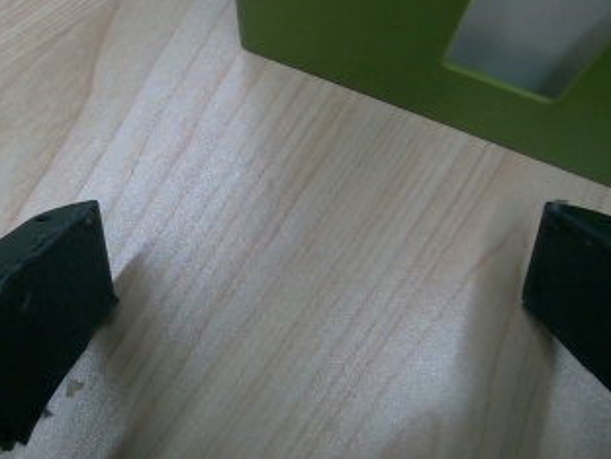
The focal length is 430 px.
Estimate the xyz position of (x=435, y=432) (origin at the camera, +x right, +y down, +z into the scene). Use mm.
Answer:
(27, 42, 89)

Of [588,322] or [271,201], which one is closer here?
[588,322]

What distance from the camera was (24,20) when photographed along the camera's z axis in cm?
12.4

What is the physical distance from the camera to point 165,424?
0.282 ft

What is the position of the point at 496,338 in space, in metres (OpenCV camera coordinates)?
(0.043, 0.024, 0.097)

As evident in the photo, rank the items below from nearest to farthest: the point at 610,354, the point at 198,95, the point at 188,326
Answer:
the point at 610,354
the point at 188,326
the point at 198,95

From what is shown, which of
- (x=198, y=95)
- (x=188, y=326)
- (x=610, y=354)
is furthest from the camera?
(x=198, y=95)

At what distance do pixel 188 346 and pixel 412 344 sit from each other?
0.049 m

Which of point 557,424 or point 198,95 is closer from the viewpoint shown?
point 557,424

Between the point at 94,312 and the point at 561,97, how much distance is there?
107 mm

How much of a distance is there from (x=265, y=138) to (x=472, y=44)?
0.066m

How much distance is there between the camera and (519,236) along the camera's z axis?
4.20 inches

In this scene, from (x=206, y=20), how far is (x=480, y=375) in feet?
0.398

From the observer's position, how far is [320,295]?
9.8cm

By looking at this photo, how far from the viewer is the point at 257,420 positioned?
0.287 ft

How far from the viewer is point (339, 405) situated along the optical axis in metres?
0.090

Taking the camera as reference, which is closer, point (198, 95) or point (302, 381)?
point (302, 381)

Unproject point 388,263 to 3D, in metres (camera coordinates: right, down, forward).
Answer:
(0.020, 0.008, 0.102)

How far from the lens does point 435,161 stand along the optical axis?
0.372ft

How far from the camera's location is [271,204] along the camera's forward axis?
106 millimetres

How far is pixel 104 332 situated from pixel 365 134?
0.265 feet

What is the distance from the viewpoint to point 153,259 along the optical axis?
99 millimetres
